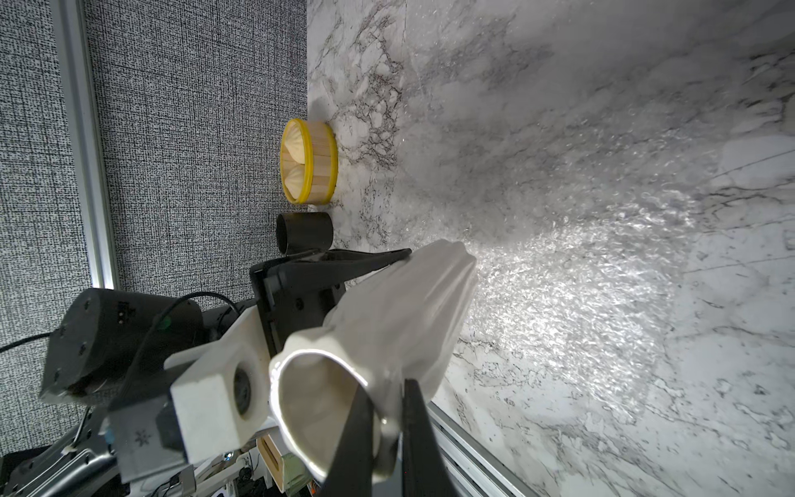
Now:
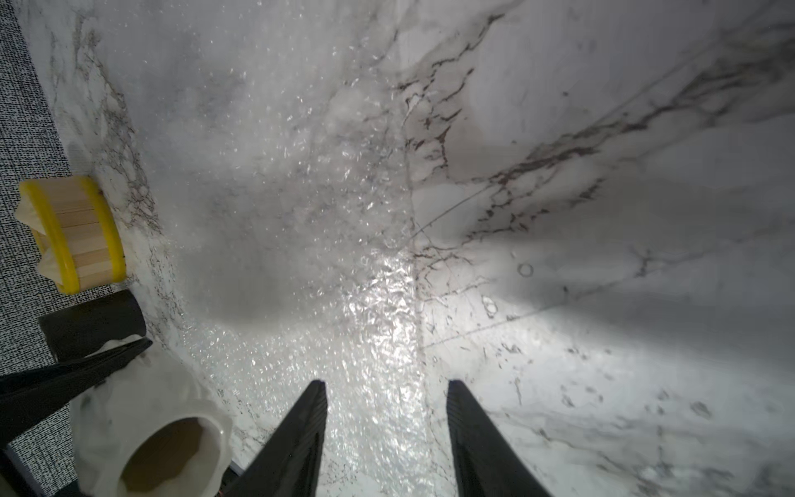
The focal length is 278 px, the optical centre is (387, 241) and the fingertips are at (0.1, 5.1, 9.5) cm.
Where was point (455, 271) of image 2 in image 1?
[757, 208]
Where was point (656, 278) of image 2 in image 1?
out of view
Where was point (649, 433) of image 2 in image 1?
out of view
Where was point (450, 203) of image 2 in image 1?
[773, 151]
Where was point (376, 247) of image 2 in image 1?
[659, 185]
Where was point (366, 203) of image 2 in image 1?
[662, 149]
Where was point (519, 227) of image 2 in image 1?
out of view
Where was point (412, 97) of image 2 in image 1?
[760, 66]
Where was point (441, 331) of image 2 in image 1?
[715, 259]
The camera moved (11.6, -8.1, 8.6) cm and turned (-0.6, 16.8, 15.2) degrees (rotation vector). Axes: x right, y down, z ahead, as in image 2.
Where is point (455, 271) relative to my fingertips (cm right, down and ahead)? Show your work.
Same point in image 1: (757, 208)
Lens distortion: small
With the camera's turn undone = (757, 208) rotated by (0.6, -16.8, -15.2) degrees = (577, 151)
Parallax in x = 577 - 455 = 122 px
Pixels from centre = 577 - 387 = 190 px
Depth = (focal length * move right - pixels from centre * move ahead) / parallax = (278 * 11.6 - 190 * 8.6) / 122 = (3224.8 - 1634) / 122 = 1590.8 / 122 = 13.0 cm
Right of the camera = (x - centre x) * depth / focal length = (455 - 387) * 13.0 / 278 = 3.2 cm
Down from the camera = (y - centre y) * depth / focal length = (271 - 241) * 13.0 / 278 = 1.4 cm
From the fingertips = (right, down, depth) - fingertips = (3.2, 1.4, 13.0) - (0.1, 5.1, 9.5) = (3.1, -3.7, 3.5) cm
Between the fingers? no
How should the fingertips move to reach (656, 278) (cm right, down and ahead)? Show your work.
Same point in image 1: out of view, so can't triangulate
Depth by eye ≈ 9.0 cm
Right of the camera = (x - centre x) * depth / focal length = (656 - 387) * 9.0 / 278 = 8.7 cm
Down from the camera = (y - centre y) * depth / focal length = (278 - 241) * 9.0 / 278 = 1.2 cm
From the fingertips = (right, down, depth) - fingertips = (8.7, 1.2, 9.0) - (0.1, 5.1, 9.5) = (8.6, -3.9, -0.5) cm
Between the fingers? no
